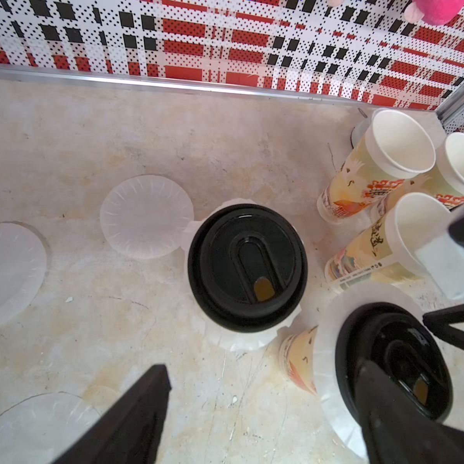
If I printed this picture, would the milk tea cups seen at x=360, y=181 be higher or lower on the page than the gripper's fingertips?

higher

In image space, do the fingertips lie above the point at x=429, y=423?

yes

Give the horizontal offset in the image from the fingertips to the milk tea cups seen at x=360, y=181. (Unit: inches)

right 5.1 inches

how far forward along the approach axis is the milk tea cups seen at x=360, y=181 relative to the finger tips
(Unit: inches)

10.6 inches

